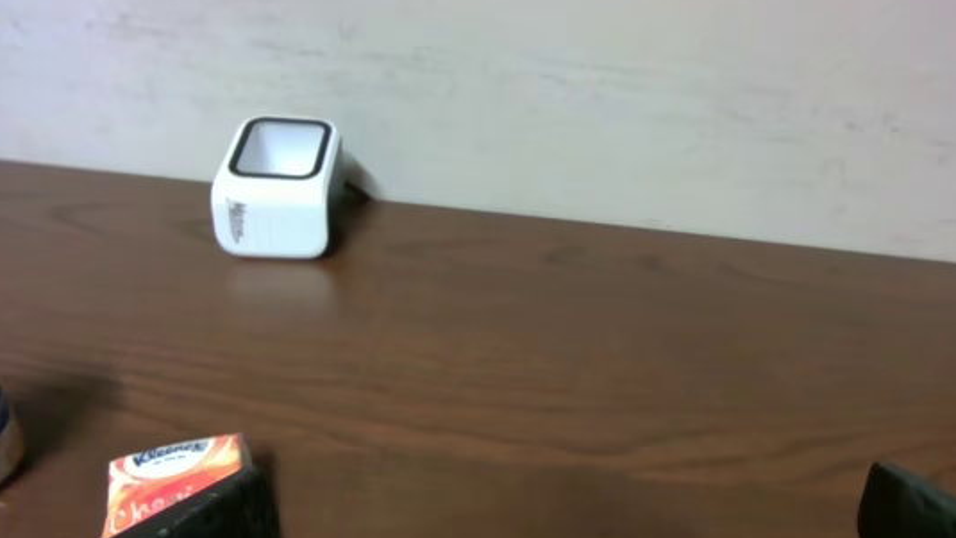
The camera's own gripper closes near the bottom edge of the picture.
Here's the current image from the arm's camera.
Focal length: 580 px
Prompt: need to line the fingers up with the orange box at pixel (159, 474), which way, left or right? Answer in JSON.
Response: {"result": "left"}

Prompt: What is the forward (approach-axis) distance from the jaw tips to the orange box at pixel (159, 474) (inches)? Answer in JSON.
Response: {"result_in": 4.8}

